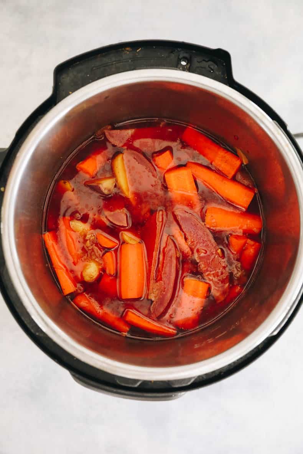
true length of the pot handle @ [140, 60] (millimetres): 145
the pot handle @ [140, 60] distance from viewpoint (millimetres): 432
